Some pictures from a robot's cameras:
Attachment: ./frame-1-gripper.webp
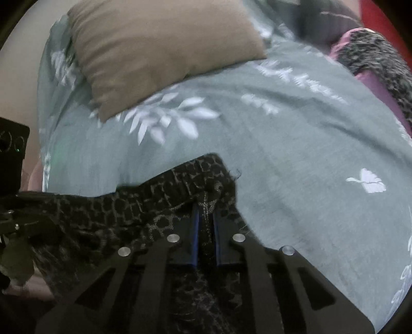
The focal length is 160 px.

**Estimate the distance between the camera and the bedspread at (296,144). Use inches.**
6.9 inches

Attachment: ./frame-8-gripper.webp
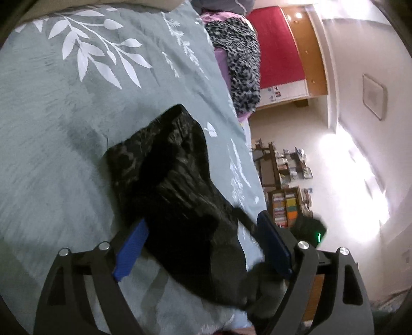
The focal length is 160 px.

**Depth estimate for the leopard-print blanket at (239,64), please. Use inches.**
31.8 inches

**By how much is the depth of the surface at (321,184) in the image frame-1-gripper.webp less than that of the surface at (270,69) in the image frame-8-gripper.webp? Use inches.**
96.9 inches

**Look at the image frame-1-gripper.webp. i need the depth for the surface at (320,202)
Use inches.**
5.3 inches

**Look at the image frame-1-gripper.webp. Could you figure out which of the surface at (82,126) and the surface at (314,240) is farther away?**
the surface at (82,126)

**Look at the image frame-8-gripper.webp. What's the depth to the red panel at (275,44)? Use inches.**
85.5 inches

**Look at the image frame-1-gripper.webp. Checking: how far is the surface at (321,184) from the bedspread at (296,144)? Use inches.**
2.3 inches

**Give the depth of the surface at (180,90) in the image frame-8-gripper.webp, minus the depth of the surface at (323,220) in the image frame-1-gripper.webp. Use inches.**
6.0 inches

